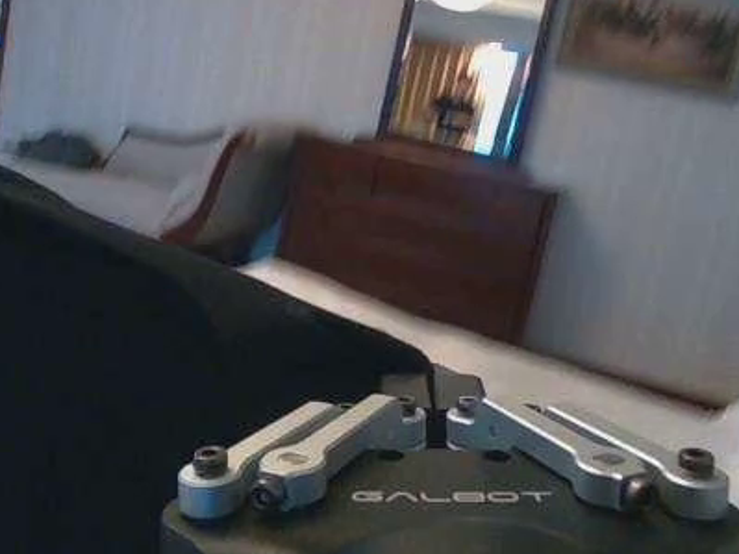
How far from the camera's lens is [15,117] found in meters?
4.076

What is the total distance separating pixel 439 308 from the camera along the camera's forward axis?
9.909 ft

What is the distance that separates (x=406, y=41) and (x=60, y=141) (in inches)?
72.21

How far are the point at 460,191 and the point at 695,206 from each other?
3.442 ft

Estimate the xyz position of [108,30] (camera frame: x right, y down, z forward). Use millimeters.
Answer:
(-1394, -1319, 3813)

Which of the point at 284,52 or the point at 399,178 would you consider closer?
the point at 399,178

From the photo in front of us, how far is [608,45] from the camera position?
306.1 centimetres

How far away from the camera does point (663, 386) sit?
10.560ft

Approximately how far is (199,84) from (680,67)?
2.321m

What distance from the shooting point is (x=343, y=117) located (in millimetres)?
3493

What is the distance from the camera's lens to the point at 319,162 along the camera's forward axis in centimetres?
309.4

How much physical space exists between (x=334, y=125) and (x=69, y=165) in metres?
1.336

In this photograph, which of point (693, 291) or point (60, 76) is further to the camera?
point (60, 76)

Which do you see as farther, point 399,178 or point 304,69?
point 304,69

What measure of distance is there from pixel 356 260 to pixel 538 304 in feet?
2.913

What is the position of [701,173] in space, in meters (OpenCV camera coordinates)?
(1.423, -0.446, 3.036)

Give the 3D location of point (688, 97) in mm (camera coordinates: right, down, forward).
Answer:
(1362, -768, 3000)

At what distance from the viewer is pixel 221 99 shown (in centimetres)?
367.9

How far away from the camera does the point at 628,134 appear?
3101 mm

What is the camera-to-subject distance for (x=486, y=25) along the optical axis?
3186 millimetres

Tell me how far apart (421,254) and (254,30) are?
1.491 meters
